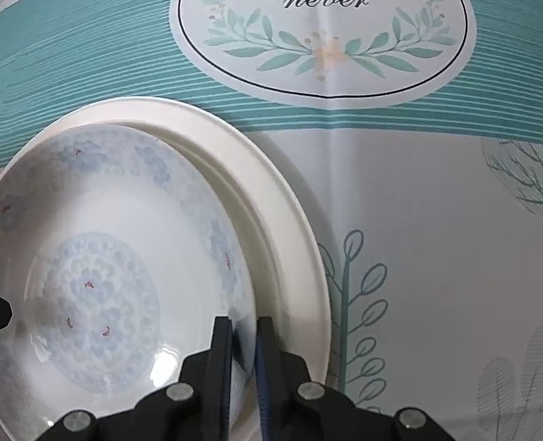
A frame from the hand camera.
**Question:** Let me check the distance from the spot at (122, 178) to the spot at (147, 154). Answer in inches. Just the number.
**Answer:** 0.8

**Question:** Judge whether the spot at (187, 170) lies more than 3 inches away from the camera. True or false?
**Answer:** true

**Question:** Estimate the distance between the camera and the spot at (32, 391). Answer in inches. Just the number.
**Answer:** 5.5

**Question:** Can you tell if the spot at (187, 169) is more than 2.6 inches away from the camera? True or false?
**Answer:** true

